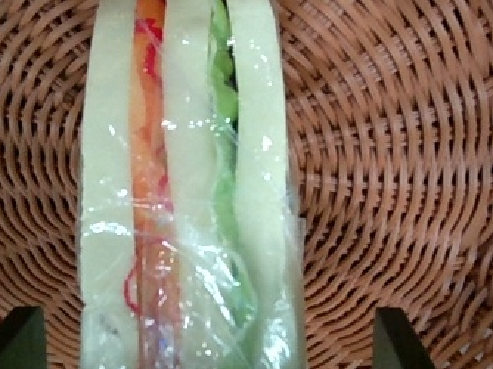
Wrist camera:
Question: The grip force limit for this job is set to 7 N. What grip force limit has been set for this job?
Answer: 7 N

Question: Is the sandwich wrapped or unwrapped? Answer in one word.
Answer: Wrapped

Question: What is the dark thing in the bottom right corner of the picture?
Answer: It looks like one of the gripper's fingertips.

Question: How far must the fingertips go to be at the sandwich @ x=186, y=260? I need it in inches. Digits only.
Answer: 1.7

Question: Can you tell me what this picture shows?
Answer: A layered sandwich in clear plastic wrap lies on a brown woven wicker surface, with the dark tips of a gripper at the lower edges.

